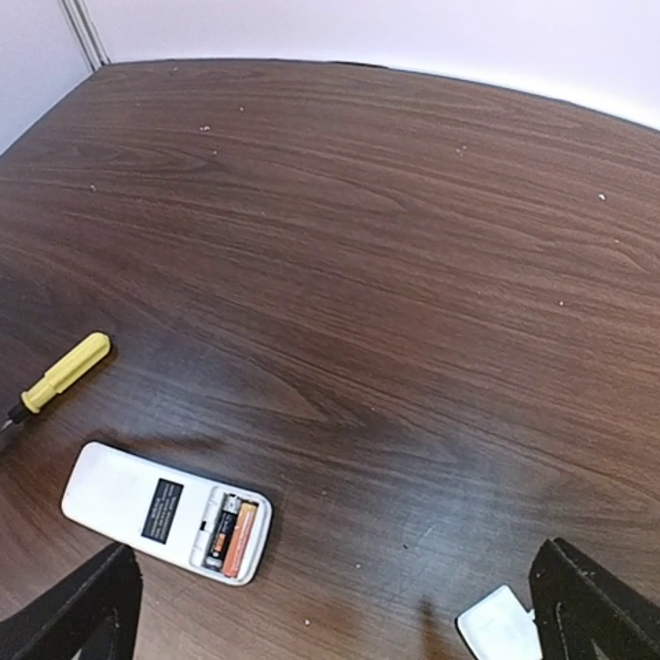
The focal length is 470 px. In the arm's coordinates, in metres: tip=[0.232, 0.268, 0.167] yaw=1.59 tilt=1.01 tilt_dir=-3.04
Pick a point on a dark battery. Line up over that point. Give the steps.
Dark battery: at (223, 532)
Going straight down, the gripper lands at: (377, 592)
Offset right in the image ≈ -0.082 m
Offset up in the image ≈ 0.033 m
Image right, in the arm's axes = (cos(yaw), sin(yaw)) = (cos(1.59), sin(1.59)) = (-0.019, 1.000)
Image up, in the arm's axes = (-sin(yaw), cos(yaw)) = (-1.000, -0.019)
Move = offset right × image right + offset up × image up = -0.082 × (-0.019, 1.000) + 0.033 × (-1.000, -0.019) = (-0.031, -0.083) m
New position = tip + move = (0.232, 0.268) + (-0.031, -0.083) = (0.201, 0.185) m
Distance to move = √((-0.031)² + (-0.083)²) = 0.089 m
Lined up already (within 0.02 m)? 0.089 ≥ 0.02, so no
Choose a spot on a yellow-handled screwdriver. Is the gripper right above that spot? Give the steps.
Yellow-handled screwdriver: at (77, 363)
Going straight down, the gripper lands at: (377, 592)
Offset right in the image ≈ -0.207 m
Offset up in the image ≈ 0.146 m
Image right, in the arm's axes = (cos(yaw), sin(yaw)) = (cos(1.59), sin(1.59)) = (-0.019, 1.000)
Image up, in the arm's axes = (-sin(yaw), cos(yaw)) = (-1.000, -0.019)
Move = offset right × image right + offset up × image up = -0.207 × (-0.019, 1.000) + 0.146 × (-1.000, -0.019) = (-0.142, -0.210) m
New position = tip + move = (0.232, 0.268) + (-0.142, -0.210) = (0.090, 0.058) m
Distance to move = √((-0.142)² + (-0.210)²) = 0.254 m
Lined up (within 0.02 m)? 0.254 ≥ 0.02, so no
